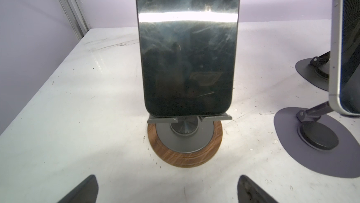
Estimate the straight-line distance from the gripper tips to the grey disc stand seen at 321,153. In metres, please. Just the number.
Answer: 0.177
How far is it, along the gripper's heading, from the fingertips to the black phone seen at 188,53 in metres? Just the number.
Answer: 0.047
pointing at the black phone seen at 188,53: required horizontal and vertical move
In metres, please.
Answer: right 0.016, then up 0.073
